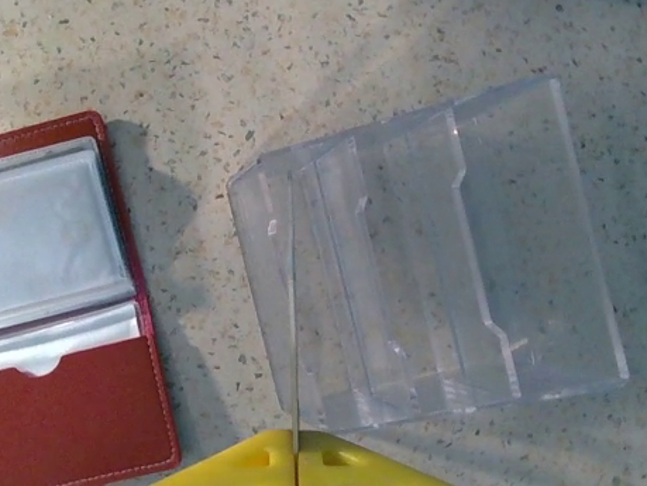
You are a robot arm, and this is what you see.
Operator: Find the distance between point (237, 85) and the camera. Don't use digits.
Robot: twenty-four centimetres
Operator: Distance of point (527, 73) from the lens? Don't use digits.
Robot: twenty-four centimetres
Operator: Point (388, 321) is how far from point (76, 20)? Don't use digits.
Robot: nineteen centimetres
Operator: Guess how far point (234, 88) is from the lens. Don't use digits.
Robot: twenty-four centimetres
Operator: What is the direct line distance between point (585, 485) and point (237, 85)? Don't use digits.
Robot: twenty-three centimetres
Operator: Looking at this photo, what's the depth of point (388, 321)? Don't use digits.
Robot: twenty-four centimetres
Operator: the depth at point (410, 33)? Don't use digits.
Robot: twenty-four centimetres
